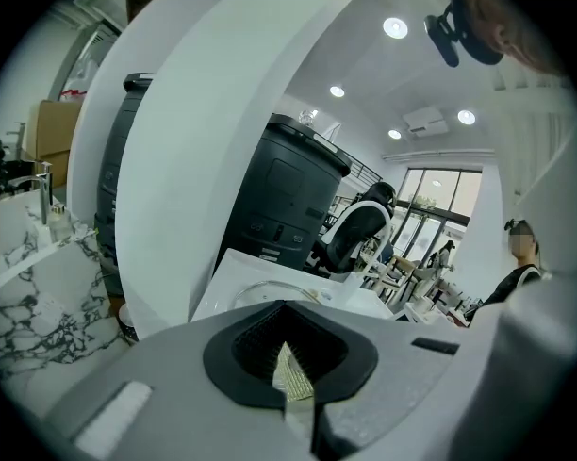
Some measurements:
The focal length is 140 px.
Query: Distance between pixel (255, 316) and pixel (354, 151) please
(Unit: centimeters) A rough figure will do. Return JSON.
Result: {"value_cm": 651}
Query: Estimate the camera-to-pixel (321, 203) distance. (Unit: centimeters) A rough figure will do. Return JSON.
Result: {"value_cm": 72}
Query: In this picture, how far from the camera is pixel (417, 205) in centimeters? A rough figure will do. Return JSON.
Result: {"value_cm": 441}
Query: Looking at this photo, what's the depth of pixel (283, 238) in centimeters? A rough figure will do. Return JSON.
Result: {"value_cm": 72}
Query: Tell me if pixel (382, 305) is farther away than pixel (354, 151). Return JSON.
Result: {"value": false}
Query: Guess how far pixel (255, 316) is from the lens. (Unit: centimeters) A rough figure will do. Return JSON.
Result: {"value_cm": 8}
